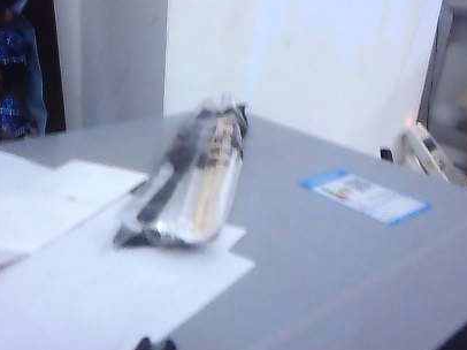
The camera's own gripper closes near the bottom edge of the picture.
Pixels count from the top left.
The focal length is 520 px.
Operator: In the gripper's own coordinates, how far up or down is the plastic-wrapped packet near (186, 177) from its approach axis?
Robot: Down: 8.3 centimeters.
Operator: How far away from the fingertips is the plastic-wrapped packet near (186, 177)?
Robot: 20.0 centimeters.
